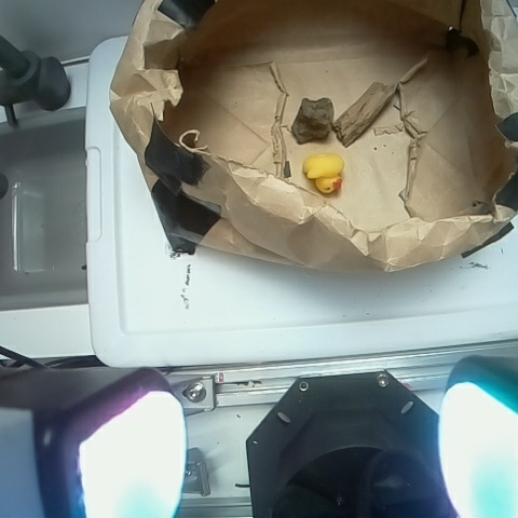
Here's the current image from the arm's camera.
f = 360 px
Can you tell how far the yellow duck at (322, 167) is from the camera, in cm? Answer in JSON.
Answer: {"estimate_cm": 28.6}
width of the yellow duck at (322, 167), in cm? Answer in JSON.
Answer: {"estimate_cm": 2.7}
